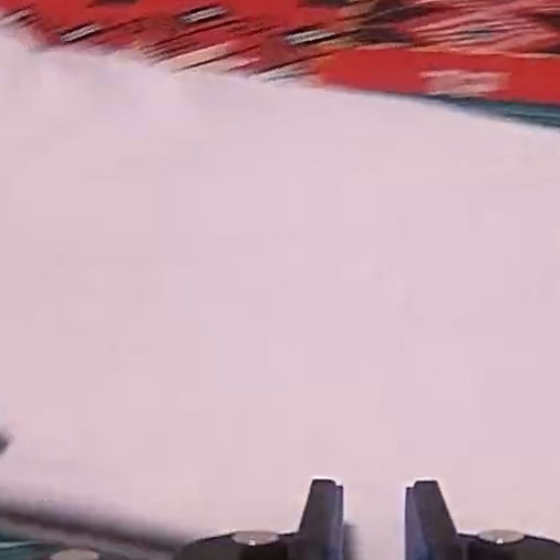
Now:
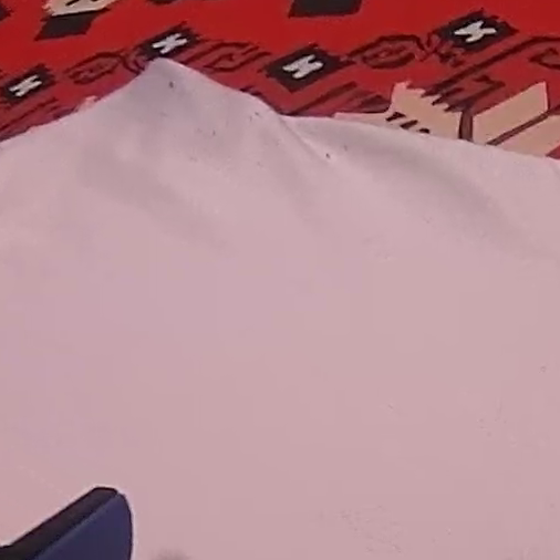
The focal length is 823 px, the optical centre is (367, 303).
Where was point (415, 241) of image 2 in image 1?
[61, 108]
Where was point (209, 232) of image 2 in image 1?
out of view
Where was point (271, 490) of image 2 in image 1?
out of view
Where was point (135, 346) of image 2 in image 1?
out of view
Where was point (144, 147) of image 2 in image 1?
out of view
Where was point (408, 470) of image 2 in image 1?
out of view
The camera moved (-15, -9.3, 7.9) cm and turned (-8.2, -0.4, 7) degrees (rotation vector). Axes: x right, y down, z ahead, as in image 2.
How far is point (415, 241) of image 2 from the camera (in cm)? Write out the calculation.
Match in image 1: (61, 108)
Lens distortion: too large to triangulate
Estimated depth ≈ 22.8 cm
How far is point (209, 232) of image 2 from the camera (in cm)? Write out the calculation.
Match in image 1: out of view, so can't triangulate
Estimated depth ≈ 24.0 cm
